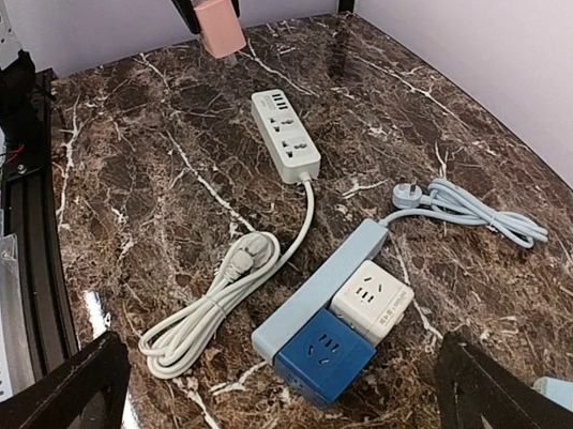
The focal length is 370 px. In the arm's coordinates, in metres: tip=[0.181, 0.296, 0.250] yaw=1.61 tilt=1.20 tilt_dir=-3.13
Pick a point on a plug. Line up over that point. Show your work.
Plug: pixel (327, 354)
Spot straight below the gripper: (268, 421)
Error right in the picture ≈ 0.044 m
Error up in the picture ≈ 0.048 m
Picture right, in the arm's axes = (cos(yaw), sin(yaw)) = (cos(1.61), sin(1.61)) = (-0.039, 0.999)
Picture up, in the arm's axes = (-sin(yaw), cos(yaw)) = (-0.999, -0.039)
Move = error right × picture right + error up × picture up = 0.044 × (-0.039, 0.999) + 0.048 × (-0.999, -0.039) = (-0.050, 0.042) m
New position = tip + move = (0.181, 0.296) + (-0.050, 0.042) = (0.131, 0.338) m
Length of the move = √((-0.050)² + 0.042²) = 0.065 m
Lined up before moving (within 0.02 m)? 0.065 ≥ 0.02, so no
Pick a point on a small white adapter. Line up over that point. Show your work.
Small white adapter: pixel (372, 301)
Spot straight below the gripper: (268, 421)
Error right in the picture ≈ 0.087 m
Error up in the picture ≈ 0.096 m
Picture right, in the arm's axes = (cos(yaw), sin(yaw)) = (cos(1.61), sin(1.61)) = (-0.039, 0.999)
Picture up, in the arm's axes = (-sin(yaw), cos(yaw)) = (-0.999, -0.039)
Move = error right × picture right + error up × picture up = 0.087 × (-0.039, 0.999) + 0.096 × (-0.999, -0.039) = (-0.099, 0.083) m
New position = tip + move = (0.181, 0.296) + (-0.099, 0.083) = (0.082, 0.379) m
Length of the move = √((-0.099)² + 0.083²) = 0.129 m
Lined up before moving (within 0.02 m)? 0.129 ≥ 0.02, so no
